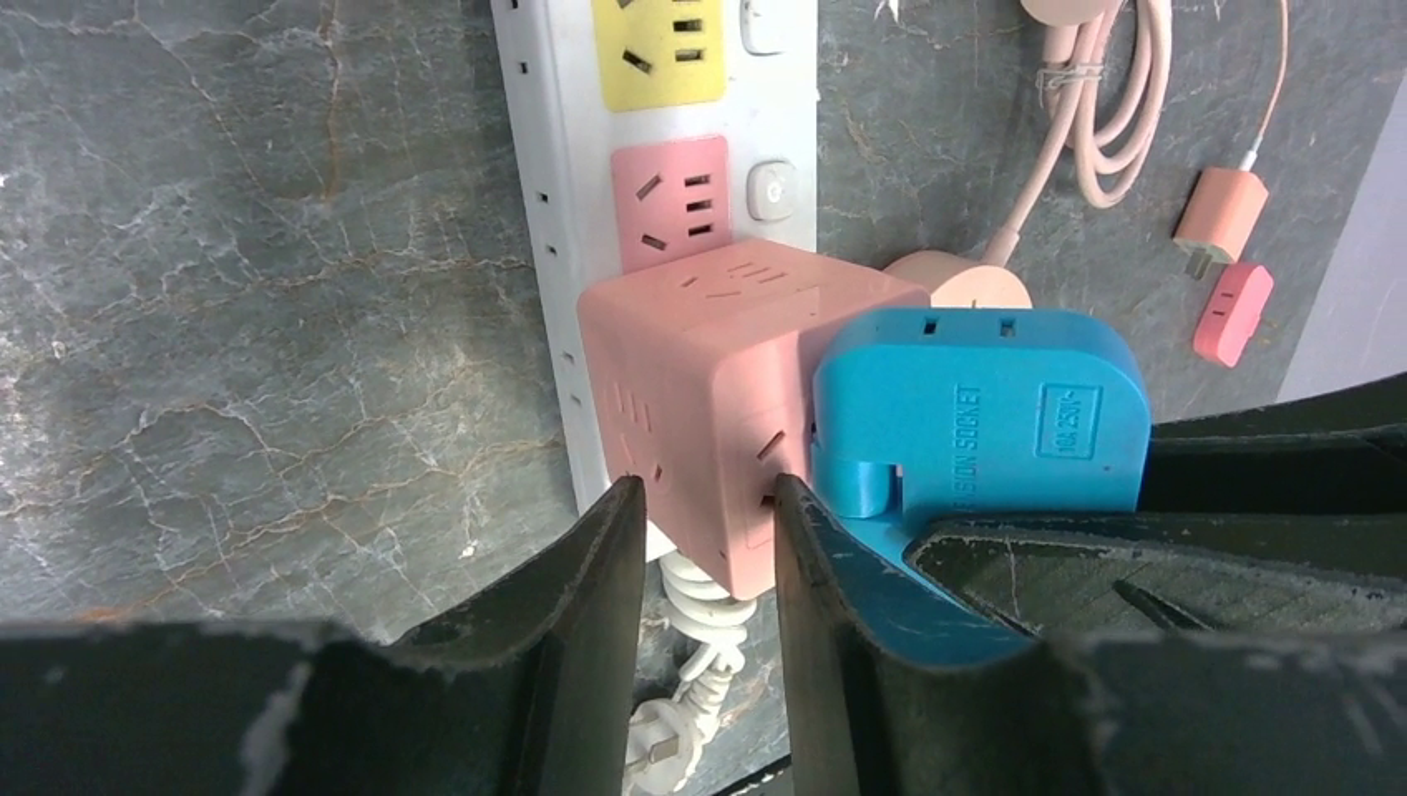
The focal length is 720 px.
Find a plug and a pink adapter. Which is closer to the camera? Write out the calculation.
Plug: at (1218, 216), depth ≈ 39.5 cm
Pink adapter: at (710, 327), depth ≈ 14.1 cm
Depths: 14.1 < 39.5
Closer to the camera: pink adapter
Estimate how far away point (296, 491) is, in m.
0.179
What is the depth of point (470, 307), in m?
0.189
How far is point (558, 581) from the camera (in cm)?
9.0
